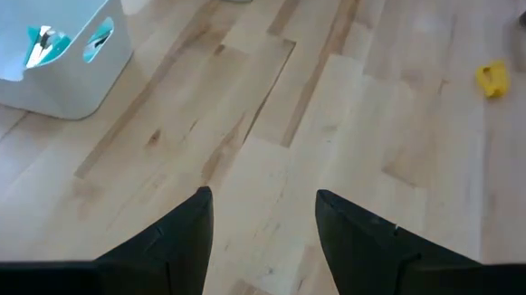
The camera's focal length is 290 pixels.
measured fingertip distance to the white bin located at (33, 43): 0.363 metres
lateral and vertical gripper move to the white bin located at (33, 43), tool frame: 0.248 metres to the left, 0.057 metres up
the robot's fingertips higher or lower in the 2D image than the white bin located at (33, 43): lower
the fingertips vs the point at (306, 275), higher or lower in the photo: higher
